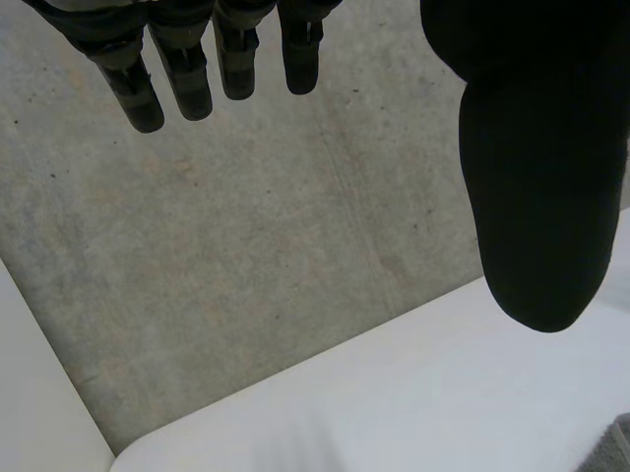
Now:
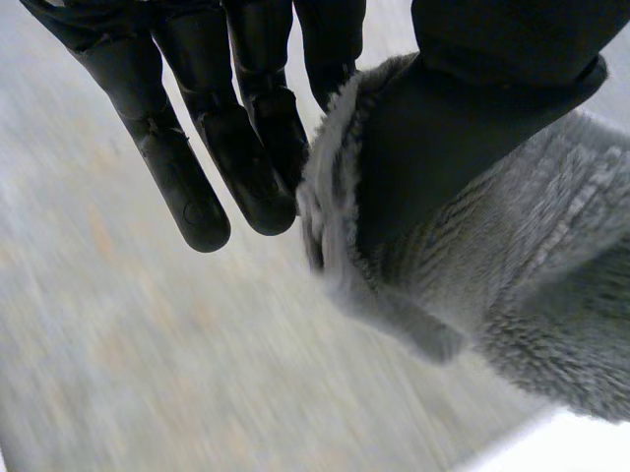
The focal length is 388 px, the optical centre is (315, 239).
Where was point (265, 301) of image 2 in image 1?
[249, 158]
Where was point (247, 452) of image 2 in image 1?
[231, 287]
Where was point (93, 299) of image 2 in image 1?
[76, 144]
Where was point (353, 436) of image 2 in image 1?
[322, 279]
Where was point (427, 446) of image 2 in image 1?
[381, 291]
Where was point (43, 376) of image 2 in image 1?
[39, 214]
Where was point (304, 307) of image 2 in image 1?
[286, 167]
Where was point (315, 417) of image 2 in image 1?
[290, 263]
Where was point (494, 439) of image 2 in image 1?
[436, 288]
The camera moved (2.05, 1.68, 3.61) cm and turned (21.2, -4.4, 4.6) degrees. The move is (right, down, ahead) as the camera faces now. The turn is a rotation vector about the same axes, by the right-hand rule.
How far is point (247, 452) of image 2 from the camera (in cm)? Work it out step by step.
In image 1: (231, 287)
Lens distortion: small
Without the rotation = (231, 287) rotated by (-21.2, 4.4, -4.6) degrees = (264, 452)
Parallax in x = 264 - 247 = 17 px
Pixels from centre = 264 - 315 = -51 px
Depth = (focal length * move right - pixels from centre * move ahead) / parallax = (388 * 2.05 - (-51) * 3.61) / 17 = (795.4 - (-184.11)) / 17 = 979.51 / 17 = 57.6 cm
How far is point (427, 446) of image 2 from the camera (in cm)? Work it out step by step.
In image 1: (381, 291)
Lens distortion: small
Without the rotation = (381, 291) rotated by (-21.2, 4.4, -4.6) degrees = (434, 447)
Parallax in x = 434 - 427 = 7 px, too small to triangulate
Depth ~ 61.0 cm
